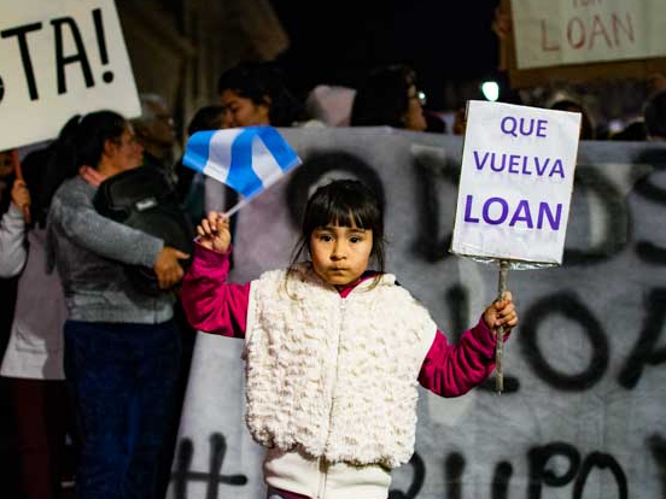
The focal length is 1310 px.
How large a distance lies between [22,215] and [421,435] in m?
1.84

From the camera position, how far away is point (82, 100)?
568 centimetres

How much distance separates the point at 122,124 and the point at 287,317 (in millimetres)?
1875

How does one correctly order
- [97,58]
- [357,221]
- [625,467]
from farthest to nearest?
[97,58], [625,467], [357,221]

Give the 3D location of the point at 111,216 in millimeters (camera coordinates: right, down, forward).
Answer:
(-819, -123, 4852)

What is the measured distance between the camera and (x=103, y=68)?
5709 millimetres

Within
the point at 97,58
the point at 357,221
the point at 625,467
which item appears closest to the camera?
the point at 357,221

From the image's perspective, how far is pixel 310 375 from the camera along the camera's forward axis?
3397 mm

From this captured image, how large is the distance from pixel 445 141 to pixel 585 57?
5.37ft

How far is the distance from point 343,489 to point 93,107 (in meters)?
2.82

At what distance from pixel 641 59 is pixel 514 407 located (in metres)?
2.19

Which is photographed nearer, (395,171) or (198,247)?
(198,247)

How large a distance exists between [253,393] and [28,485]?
2.13 meters

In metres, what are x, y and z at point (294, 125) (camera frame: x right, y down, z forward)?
(-0.16, -0.52, 5.54)

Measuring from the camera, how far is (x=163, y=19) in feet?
85.3

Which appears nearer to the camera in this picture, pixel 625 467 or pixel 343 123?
pixel 625 467

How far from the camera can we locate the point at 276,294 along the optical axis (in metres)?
3.51

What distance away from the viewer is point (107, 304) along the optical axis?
484 cm

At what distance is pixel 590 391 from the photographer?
4.75 meters

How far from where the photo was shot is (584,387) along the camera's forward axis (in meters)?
4.75

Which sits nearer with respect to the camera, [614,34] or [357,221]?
[357,221]

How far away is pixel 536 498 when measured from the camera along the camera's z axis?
4.71 metres

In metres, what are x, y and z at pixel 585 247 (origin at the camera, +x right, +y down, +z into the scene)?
(0.94, -0.01, 4.82)
